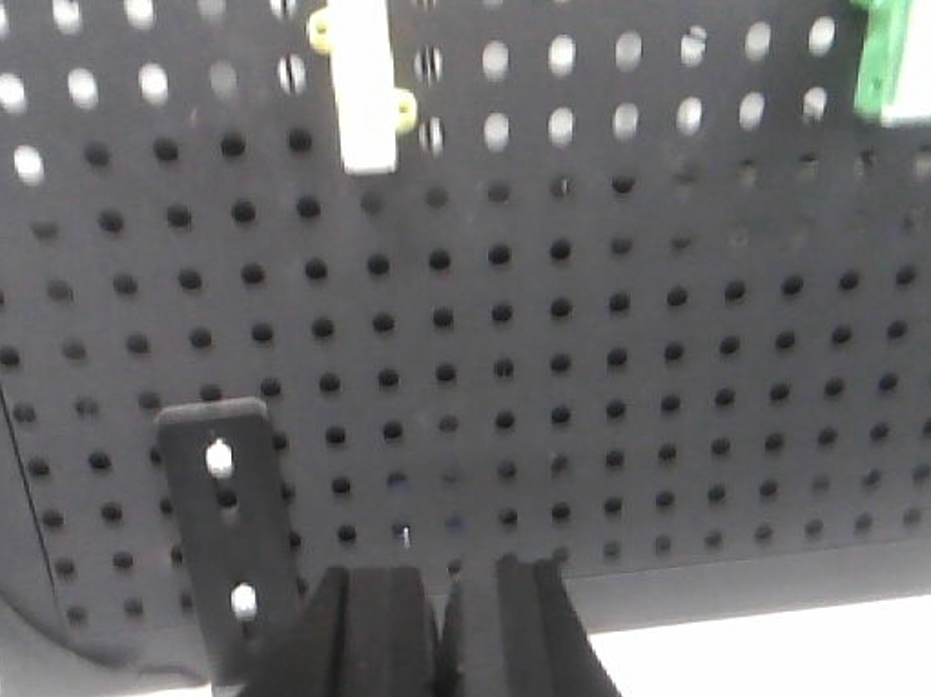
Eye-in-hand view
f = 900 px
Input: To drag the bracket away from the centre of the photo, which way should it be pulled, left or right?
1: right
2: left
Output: 2
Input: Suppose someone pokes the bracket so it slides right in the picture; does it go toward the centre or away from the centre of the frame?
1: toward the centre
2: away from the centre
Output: 1
